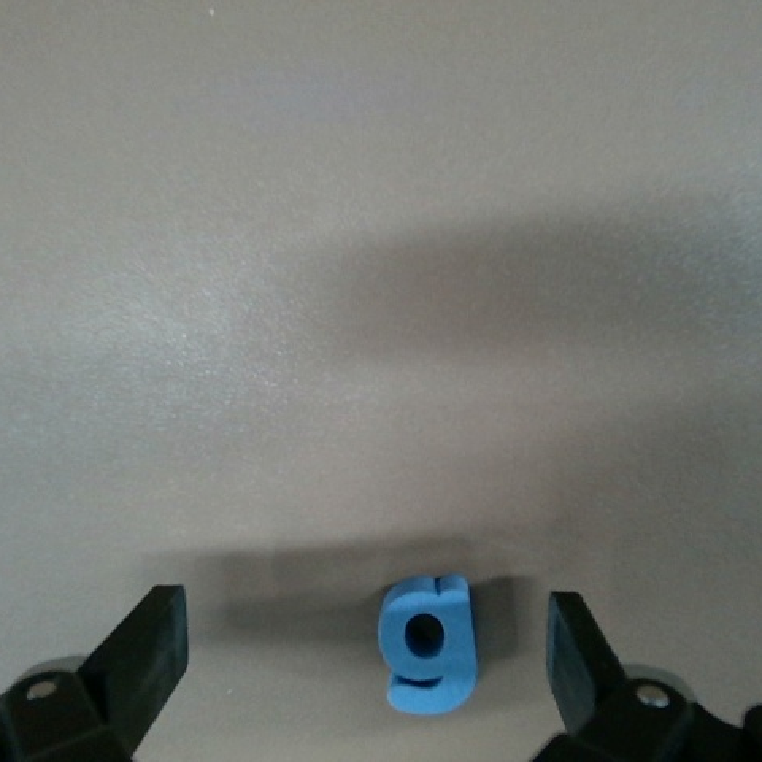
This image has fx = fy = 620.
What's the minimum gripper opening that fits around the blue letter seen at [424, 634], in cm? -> Around 2.3 cm across.
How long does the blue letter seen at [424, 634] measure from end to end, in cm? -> Roughly 3.5 cm at its longest.
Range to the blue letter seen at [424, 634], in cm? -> Looks like 15.8 cm.
